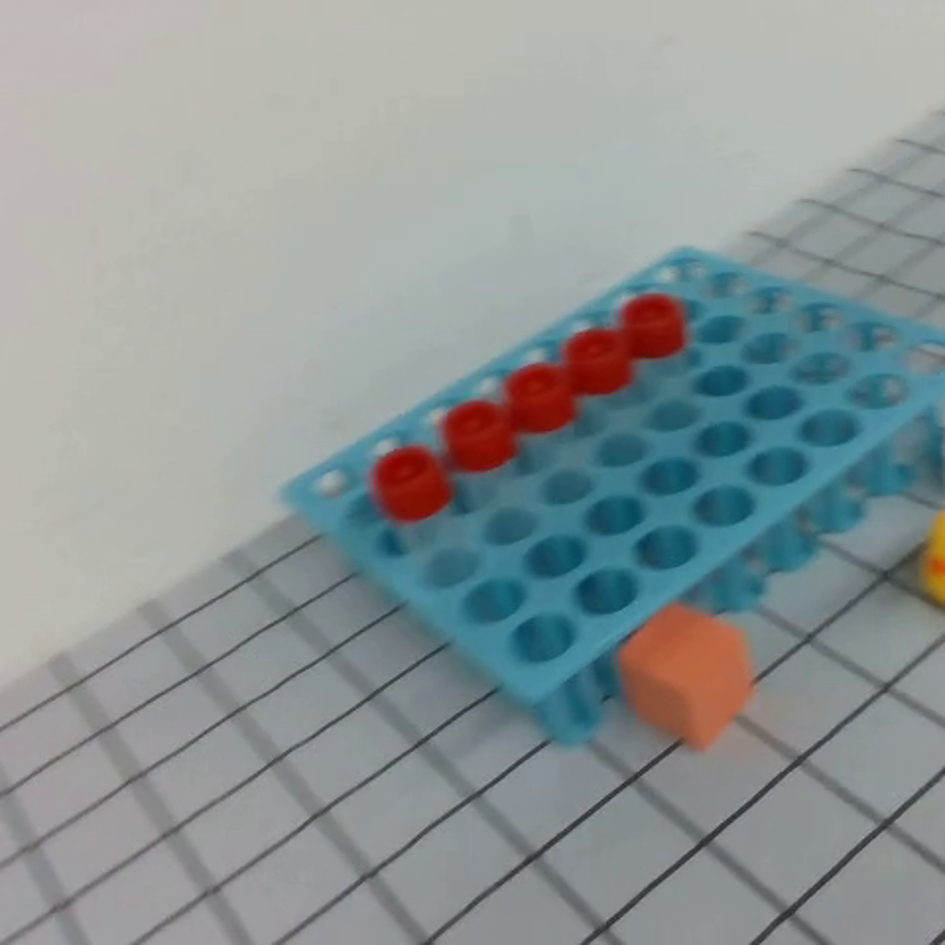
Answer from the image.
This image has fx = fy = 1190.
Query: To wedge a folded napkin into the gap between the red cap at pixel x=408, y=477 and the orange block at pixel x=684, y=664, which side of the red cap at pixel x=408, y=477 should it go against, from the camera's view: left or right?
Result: right
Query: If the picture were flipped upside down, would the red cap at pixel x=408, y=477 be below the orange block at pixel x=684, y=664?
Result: yes
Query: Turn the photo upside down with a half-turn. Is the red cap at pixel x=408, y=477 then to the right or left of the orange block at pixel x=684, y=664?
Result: right
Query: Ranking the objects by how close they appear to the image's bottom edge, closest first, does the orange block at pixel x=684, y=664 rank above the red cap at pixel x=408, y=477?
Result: yes
